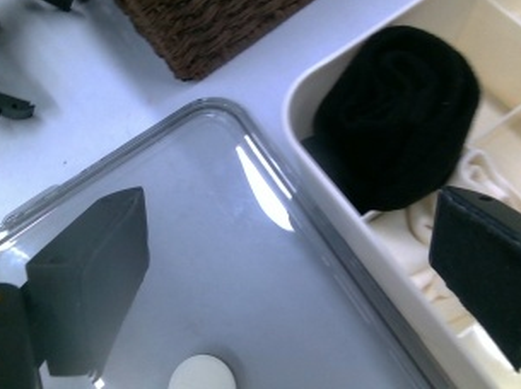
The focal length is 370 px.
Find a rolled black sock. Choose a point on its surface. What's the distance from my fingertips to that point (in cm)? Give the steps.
Where the fingertips would meet: pixel (285, 205), depth ~ 11.2 cm
Rolled black sock: pixel (397, 115), depth ~ 14.8 cm
Forward = object depth - fingertip depth = 14.8 - 11.2 = 3.6 cm
Right of the fingertips ~ 4.8 cm
Down from the fingertips ~ -3.4 cm
Distance = sqrt(forward**2 + right**2 + down**2) = sqrt(3.6**2 + 4.8**2 + (-3.4)**2) = 6.9 cm
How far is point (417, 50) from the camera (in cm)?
15.8
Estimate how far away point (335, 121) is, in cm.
15.9
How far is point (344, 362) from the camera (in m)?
0.188
